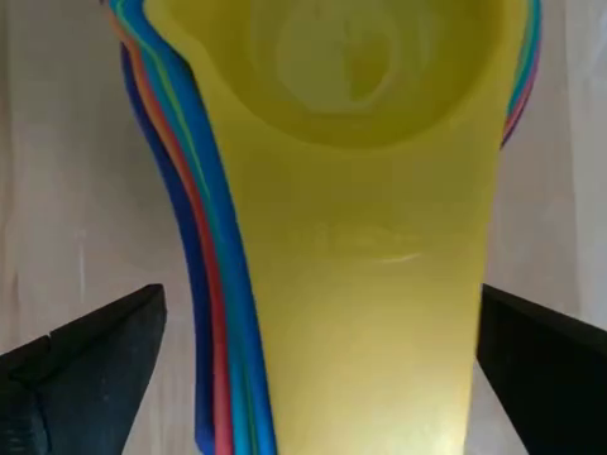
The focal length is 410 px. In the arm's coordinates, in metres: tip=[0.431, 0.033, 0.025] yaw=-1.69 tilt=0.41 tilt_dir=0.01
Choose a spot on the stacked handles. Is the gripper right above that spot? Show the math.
Stacked handles: pixel (359, 341)
Where the gripper would land: (311, 299)
Offset right in the image ≈ 0.007 m
Offset up in the image ≈ -0.002 m
Image right, in the arm's axes = (cos(yaw), sin(yaw)) = (cos(-1.69), sin(-1.69)) = (-0.119, -0.993)
Image up, in the arm's axes = (-sin(yaw), cos(yaw)) = (0.993, -0.119)
Move = offset right × image right + offset up × image up = 0.007 × (-0.119, -0.993) + (-0.002) × (0.993, -0.119) = (-0.003, -0.007) m
New position = tip + move = (0.431, 0.033) + (-0.003, -0.007) = (0.428, 0.026) m
Distance to move = √((-0.003)² + (-0.007)²) = 0.008 m
Lined up (within 0.02 m)? 0.008 < 0.02, so yes
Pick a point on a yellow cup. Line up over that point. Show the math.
Yellow cup: pixel (372, 76)
Where the gripper would land: (311, 299)
Offset right in the image ≈ 0.010 m
Offset up in the image ≈ 0.044 m
Image right, in the arm's axes = (cos(yaw), sin(yaw)) = (cos(-1.69), sin(-1.69)) = (-0.119, -0.993)
Image up, in the arm's axes = (-sin(yaw), cos(yaw)) = (0.993, -0.119)
Move = offset right × image right + offset up × image up = 0.010 × (-0.119, -0.993) + 0.044 × (0.993, -0.119) = (0.043, -0.015) m
New position = tip + move = (0.431, 0.033) + (0.043, -0.015) = (0.474, 0.018) m
Distance to move = √(0.043² + (-0.015)²) = 0.046 m
Lined up already (within 0.02 m)? 0.046 ≥ 0.02, so no
